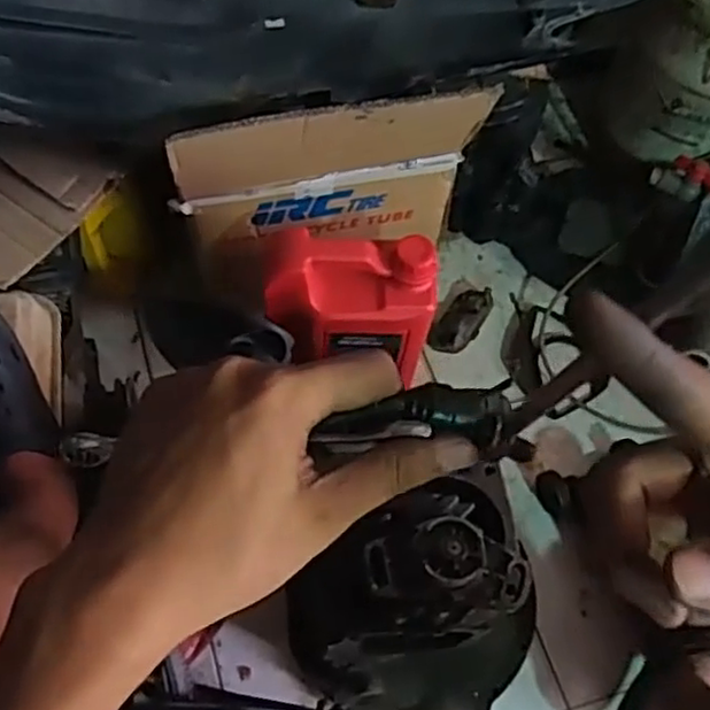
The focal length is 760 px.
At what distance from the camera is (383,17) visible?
3.060ft

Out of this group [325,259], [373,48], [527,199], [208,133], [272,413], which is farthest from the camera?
[527,199]

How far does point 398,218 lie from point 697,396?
853 mm

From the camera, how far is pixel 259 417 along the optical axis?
0.845ft

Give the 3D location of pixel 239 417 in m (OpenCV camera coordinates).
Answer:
(-0.040, 0.021, 0.258)

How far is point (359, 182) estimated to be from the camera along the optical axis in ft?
3.176

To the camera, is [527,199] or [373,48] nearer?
[373,48]

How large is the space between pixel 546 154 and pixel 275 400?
4.137ft

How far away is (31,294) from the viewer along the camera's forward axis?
864 millimetres

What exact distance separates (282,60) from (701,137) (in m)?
0.716

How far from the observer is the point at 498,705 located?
958 mm

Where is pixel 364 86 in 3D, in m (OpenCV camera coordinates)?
(0.010, -0.320, 0.927)

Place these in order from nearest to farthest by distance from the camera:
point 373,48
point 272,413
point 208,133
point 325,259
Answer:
point 272,413 < point 208,133 < point 325,259 < point 373,48

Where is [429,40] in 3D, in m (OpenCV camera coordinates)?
(0.090, -0.389, 0.969)

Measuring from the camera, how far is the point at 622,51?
1340 mm

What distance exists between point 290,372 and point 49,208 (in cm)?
71.1

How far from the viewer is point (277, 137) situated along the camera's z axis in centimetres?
81.3

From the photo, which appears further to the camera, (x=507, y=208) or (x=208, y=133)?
(x=507, y=208)

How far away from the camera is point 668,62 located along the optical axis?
3.900 ft

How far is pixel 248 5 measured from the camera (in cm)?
89.9

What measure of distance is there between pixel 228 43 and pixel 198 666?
0.764 meters

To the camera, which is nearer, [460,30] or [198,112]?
[198,112]

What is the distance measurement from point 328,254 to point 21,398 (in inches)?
13.96
